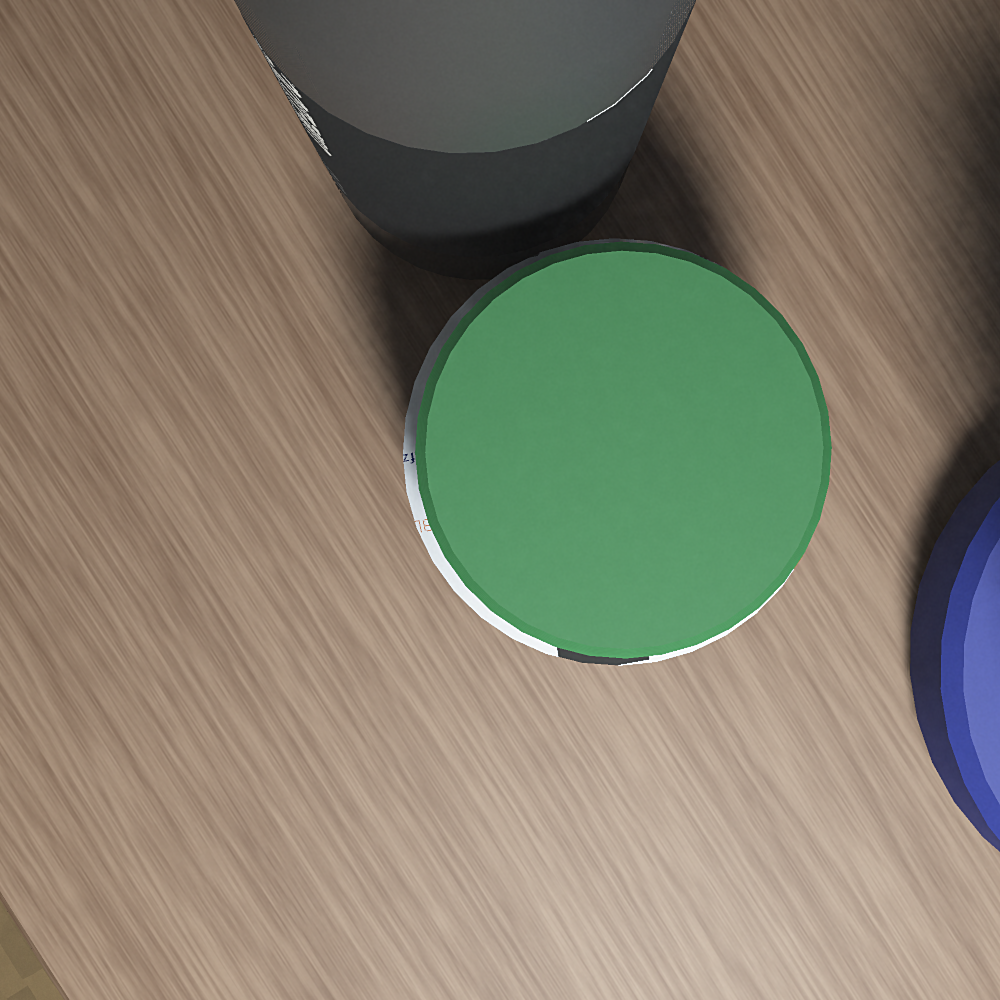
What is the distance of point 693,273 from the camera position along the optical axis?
295mm

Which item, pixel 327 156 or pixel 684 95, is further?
pixel 684 95

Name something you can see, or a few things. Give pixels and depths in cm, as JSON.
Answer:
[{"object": "jar", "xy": [617, 451], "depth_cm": 29.6}]

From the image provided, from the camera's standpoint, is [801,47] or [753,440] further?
[801,47]

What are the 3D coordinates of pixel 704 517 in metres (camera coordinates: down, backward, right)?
(0.003, -0.296, 0.038)

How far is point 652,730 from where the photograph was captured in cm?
39.2

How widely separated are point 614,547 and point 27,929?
0.195m

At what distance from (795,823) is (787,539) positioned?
12.2 cm

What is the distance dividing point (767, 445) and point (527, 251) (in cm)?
8.7

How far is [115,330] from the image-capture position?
1.283 ft

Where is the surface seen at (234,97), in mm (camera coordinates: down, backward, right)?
(-99, -390, -66)

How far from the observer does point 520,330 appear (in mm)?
296

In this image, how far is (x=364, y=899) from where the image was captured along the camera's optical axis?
1.288ft

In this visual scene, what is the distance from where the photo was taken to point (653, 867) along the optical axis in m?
0.392

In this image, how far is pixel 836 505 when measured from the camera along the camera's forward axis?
15.41 inches

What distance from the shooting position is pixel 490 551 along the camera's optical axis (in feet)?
0.971

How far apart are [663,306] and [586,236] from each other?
100mm
